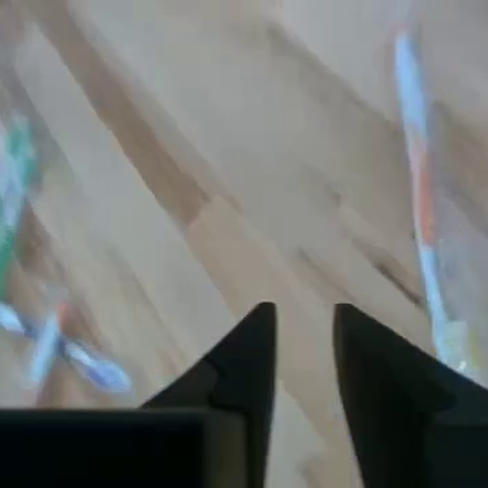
Where is the toothbrush seen at 423,190 left-right relative to the gripper fingers, and how far? In cm, please. Roughly is fine. Answer in JSON. Positive means right. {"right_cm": 7}
Tell me the along-axis distance from the gripper's tips to the toothbrush seen at 423,190. In cm, please. Roughly is fine. Answer in JSON. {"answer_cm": 11}
